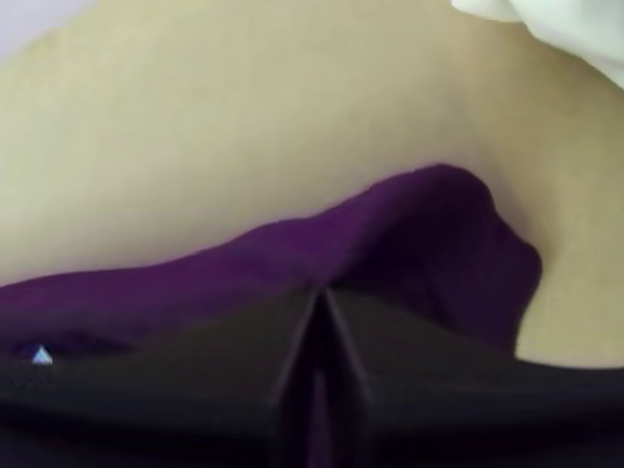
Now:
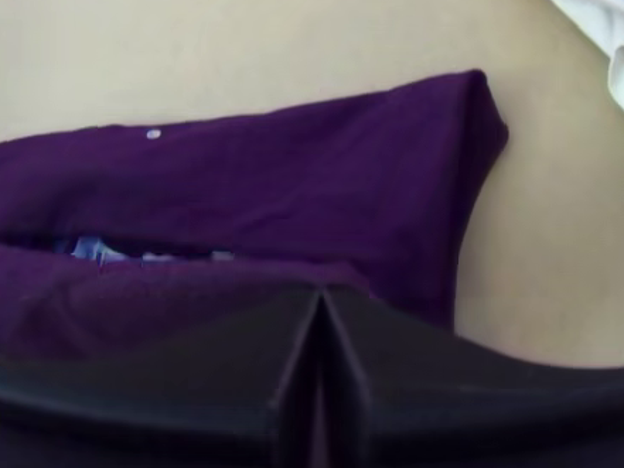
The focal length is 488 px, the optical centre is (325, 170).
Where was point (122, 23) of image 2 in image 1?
[39, 176]
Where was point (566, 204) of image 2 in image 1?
[622, 316]
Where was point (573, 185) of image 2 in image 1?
out of view
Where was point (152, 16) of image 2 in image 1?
[65, 163]
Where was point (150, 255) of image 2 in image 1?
out of view
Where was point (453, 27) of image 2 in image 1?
[435, 108]
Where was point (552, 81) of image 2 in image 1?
[581, 157]
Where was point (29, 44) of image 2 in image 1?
out of view
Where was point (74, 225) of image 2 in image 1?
hidden
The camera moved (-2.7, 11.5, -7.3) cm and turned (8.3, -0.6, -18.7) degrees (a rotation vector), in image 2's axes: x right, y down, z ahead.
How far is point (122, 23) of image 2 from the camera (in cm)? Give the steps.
In image 1: (39, 176)
Lens distortion: too large to triangulate
Depth by eye: about 39.9 cm
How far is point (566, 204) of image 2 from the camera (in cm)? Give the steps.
In image 1: (622, 316)
Lens distortion: too large to triangulate
Depth by eye: about 24.4 cm
